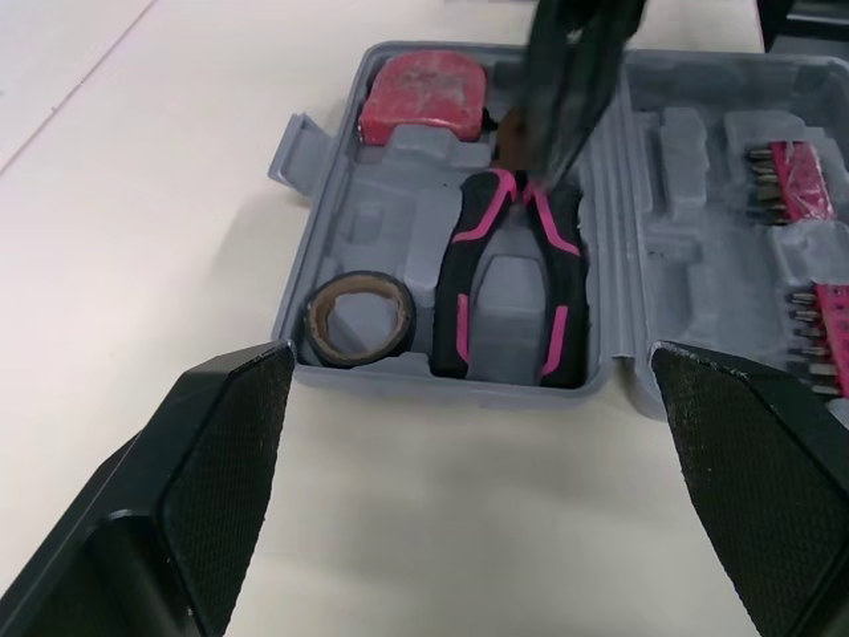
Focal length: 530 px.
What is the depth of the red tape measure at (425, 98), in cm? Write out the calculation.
Actual span ≈ 5.8 cm
Edge pixels: (366, 98), (484, 98)
Apparent span = 484 - 366 = 118 px
Depth = focal length × actual span / apparent span = 530 × 5.8 / 118 = 26.1 cm
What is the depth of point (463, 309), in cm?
19.3
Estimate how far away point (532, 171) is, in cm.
18.2
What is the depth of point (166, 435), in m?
0.062
